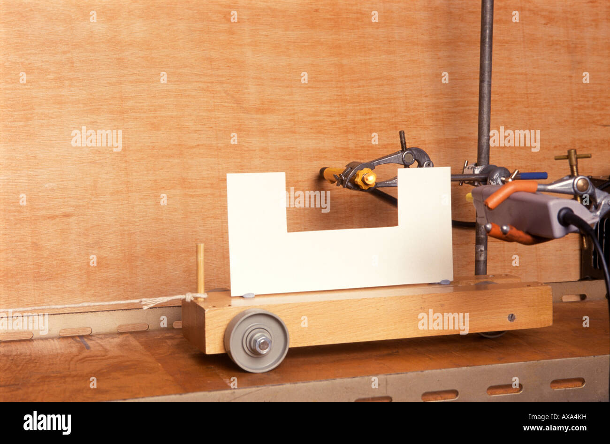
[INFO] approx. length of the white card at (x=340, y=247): 22 centimeters.
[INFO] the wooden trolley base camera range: 87 centimeters.
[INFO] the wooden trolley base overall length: 35 centimeters.
